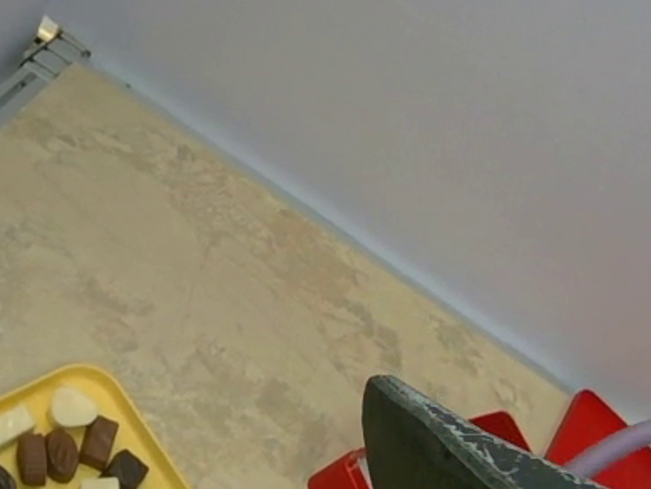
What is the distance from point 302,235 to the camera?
2.513 ft

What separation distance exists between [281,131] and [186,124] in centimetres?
10.3

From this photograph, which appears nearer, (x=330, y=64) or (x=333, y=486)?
(x=333, y=486)

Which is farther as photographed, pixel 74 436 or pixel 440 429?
pixel 74 436

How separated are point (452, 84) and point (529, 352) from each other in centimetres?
33.0

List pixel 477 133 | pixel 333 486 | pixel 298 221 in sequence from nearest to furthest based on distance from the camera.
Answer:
pixel 333 486
pixel 477 133
pixel 298 221

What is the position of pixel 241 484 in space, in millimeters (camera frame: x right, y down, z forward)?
(-65, 185, 545)

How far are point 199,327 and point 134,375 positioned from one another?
84mm

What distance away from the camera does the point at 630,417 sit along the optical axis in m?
0.870

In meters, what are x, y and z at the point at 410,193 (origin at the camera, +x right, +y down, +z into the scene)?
(0.084, -0.053, 0.784)

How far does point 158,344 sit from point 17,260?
0.134 m

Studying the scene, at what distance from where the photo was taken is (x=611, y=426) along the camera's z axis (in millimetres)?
844

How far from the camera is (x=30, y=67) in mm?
712

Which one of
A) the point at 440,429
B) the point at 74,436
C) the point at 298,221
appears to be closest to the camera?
the point at 440,429

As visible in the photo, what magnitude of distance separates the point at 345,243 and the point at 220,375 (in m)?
0.255

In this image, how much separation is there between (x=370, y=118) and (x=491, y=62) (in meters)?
0.122

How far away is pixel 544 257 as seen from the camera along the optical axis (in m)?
0.796

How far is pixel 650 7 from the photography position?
63.6 cm

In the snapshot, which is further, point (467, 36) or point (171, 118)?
point (171, 118)

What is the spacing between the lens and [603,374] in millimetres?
870

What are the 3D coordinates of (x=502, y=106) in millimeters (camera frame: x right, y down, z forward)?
(159, -127, 709)

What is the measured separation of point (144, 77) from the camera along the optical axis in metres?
0.765

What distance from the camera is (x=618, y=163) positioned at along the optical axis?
0.718 m
